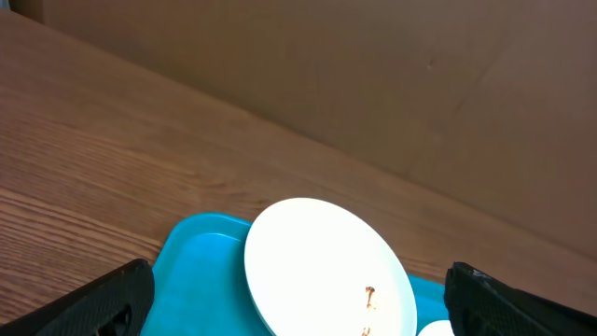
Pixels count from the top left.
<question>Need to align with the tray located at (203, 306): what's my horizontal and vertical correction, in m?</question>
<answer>Left 0.077 m and down 0.136 m.</answer>
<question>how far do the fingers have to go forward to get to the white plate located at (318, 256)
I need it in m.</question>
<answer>0.190 m.</answer>
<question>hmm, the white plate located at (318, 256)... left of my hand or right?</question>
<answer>Right.</answer>
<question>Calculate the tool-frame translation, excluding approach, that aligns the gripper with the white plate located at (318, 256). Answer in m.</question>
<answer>Right 0.021 m and down 0.164 m.</answer>
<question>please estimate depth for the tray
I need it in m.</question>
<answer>0.245 m.</answer>
